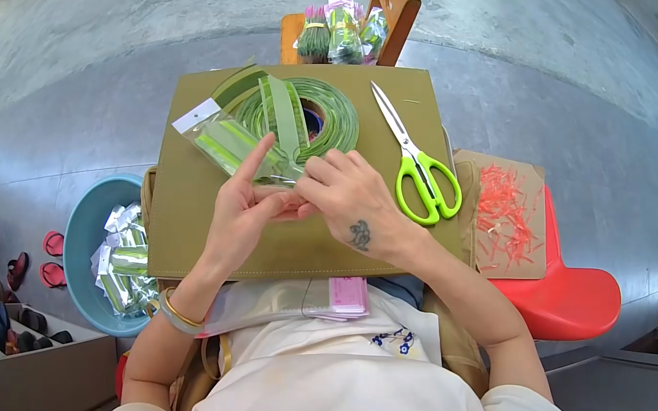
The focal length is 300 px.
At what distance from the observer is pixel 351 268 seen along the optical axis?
0.379 m

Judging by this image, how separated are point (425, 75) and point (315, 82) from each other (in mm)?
207

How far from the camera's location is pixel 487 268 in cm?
59.2

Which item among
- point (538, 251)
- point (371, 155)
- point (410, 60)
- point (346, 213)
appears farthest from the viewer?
point (410, 60)

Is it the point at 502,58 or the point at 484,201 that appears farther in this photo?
the point at 502,58

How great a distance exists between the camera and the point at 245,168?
0.903 feet

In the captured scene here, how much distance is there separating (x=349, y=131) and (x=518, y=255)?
513 mm

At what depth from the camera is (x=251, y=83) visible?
1.360 feet

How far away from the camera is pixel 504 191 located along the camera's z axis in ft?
2.004

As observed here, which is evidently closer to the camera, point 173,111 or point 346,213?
point 346,213

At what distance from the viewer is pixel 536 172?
0.625m

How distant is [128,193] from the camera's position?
0.603m

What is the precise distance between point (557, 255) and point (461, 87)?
0.762 metres

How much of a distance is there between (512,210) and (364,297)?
48.3 centimetres

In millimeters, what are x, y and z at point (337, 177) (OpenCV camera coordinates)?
(7, -25, 265)

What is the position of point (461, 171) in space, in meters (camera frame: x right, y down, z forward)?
(0.211, -0.057, 0.442)

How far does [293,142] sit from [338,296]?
0.630 ft

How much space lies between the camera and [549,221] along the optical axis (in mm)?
609

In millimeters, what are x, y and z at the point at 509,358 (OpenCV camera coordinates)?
(193, 162, 245)

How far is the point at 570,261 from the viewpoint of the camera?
91.1 centimetres

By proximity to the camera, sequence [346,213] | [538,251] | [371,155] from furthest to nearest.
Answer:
[538,251]
[371,155]
[346,213]

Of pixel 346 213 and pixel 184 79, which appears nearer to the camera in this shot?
pixel 346 213

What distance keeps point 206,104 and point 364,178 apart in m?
0.265
